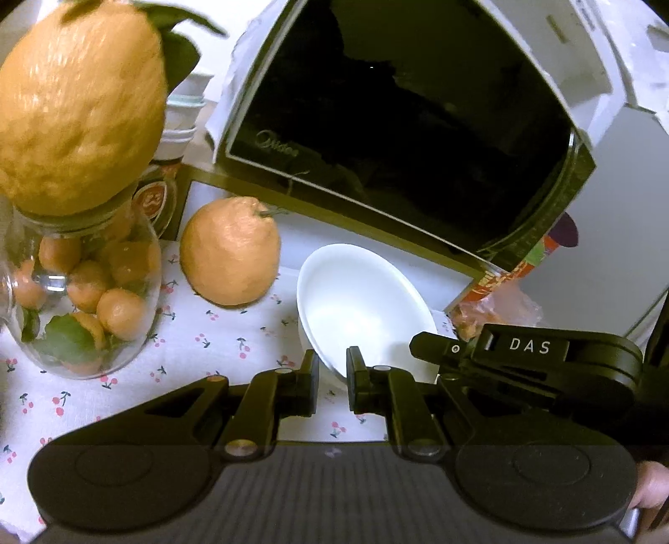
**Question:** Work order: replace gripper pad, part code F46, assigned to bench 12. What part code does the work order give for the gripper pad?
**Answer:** Part code F46.

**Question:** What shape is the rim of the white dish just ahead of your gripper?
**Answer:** The rim is round, looking like an oval from this angle.

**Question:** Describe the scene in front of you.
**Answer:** My black gripper is reaching toward a white bowl on a white cloth printed with small cherries. Large orange fruits and a clear glass container holding smaller ones are to the left, one of the large fruits resting on top of the container. A microwave with a dark, glossy front stands behind them, and the whole view is tilted.

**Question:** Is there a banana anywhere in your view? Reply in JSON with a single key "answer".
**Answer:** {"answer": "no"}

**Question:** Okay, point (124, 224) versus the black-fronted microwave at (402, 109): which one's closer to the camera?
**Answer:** Point (124, 224).

